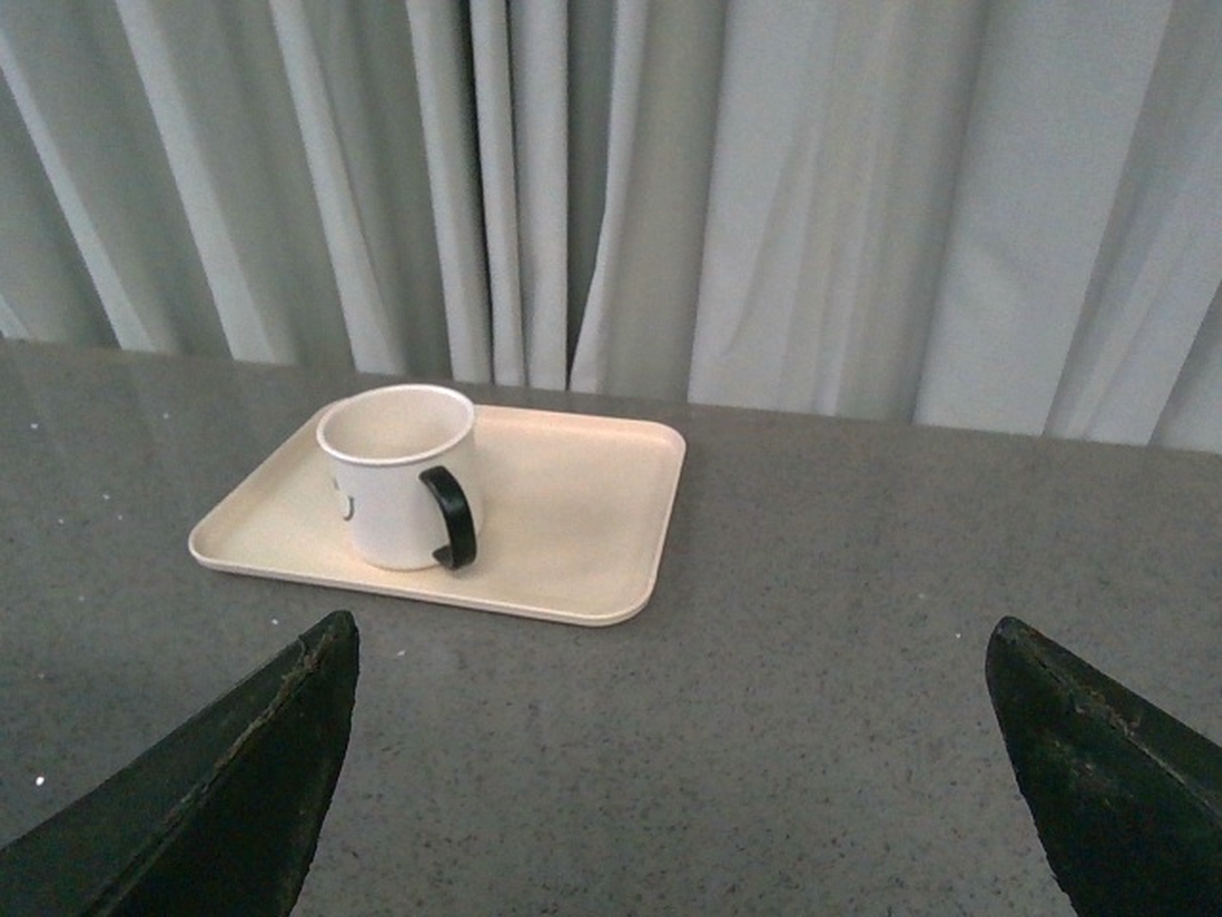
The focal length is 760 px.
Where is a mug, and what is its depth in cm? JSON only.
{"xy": [396, 440], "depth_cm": 50.4}
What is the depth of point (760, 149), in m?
0.531
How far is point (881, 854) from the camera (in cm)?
32.6
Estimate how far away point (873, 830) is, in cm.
33.6
